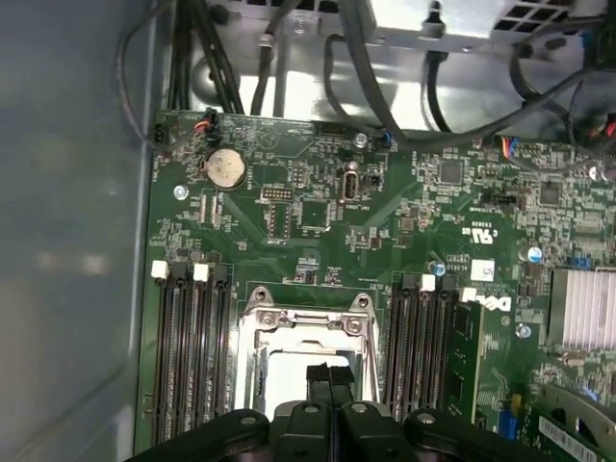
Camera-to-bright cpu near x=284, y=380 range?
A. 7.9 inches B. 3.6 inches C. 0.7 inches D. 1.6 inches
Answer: A
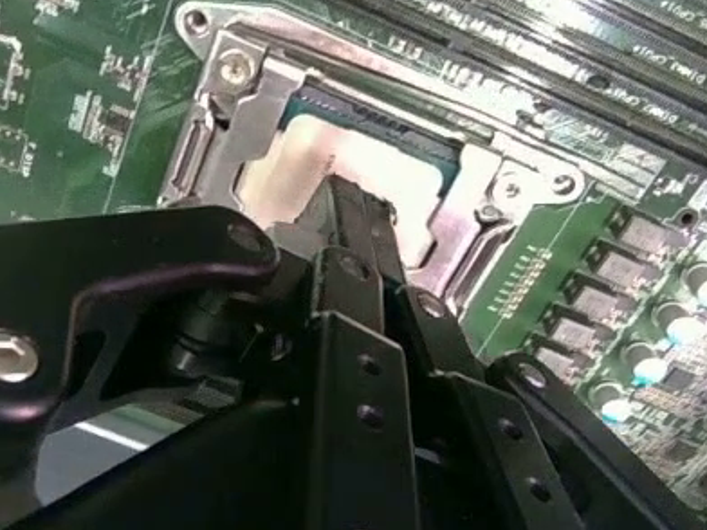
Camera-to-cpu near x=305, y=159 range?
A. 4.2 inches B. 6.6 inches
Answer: B
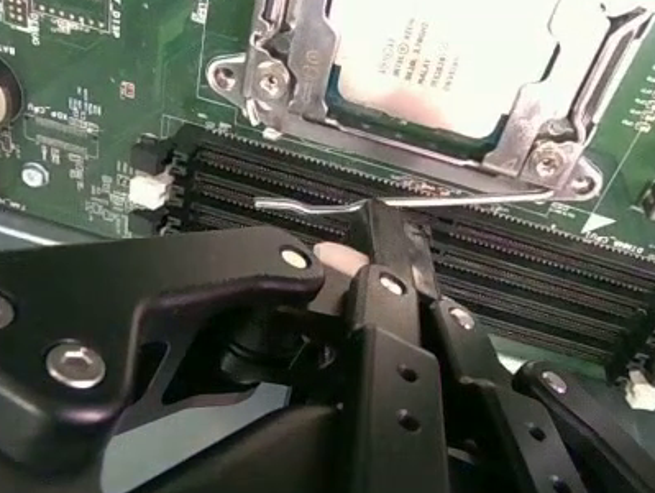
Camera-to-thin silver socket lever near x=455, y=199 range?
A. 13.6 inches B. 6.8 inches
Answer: B
